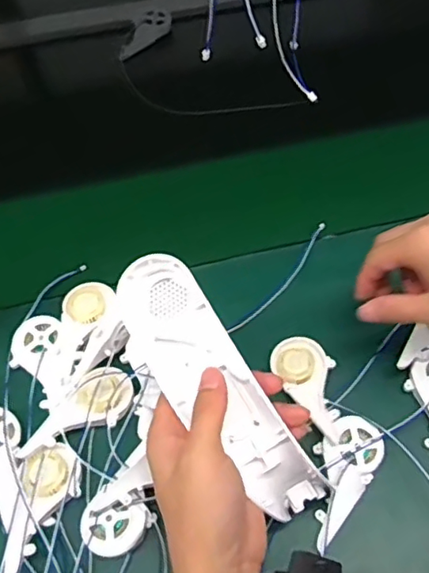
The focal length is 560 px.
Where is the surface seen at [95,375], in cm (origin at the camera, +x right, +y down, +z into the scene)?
(-9.5, 7.1, 45.8)

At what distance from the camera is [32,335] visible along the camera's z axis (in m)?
0.482

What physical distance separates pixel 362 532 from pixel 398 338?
15.2 centimetres

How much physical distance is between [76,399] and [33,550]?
0.109 metres

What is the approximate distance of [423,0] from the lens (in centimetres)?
72.1

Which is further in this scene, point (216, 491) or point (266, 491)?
point (266, 491)

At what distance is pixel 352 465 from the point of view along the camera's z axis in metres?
0.400

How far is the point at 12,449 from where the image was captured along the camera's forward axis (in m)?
0.430

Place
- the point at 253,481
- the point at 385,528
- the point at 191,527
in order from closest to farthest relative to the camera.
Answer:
the point at 191,527
the point at 253,481
the point at 385,528

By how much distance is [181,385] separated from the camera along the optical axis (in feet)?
1.177

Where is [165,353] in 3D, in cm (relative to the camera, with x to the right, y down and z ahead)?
(-3.1, 4.3, 36.3)

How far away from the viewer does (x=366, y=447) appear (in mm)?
408

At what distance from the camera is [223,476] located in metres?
0.307

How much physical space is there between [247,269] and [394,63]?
1.531ft

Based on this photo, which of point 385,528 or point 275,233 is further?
point 275,233

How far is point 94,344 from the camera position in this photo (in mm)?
455

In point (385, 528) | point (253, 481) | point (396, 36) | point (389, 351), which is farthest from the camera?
point (396, 36)

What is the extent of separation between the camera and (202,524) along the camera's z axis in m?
0.296

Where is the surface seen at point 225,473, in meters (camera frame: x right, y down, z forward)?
(0.007, 0.102, 0.309)

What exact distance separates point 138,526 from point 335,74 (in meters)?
0.674

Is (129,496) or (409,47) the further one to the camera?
(409,47)

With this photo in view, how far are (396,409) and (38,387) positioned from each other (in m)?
0.292

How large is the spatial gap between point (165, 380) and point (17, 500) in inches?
5.94
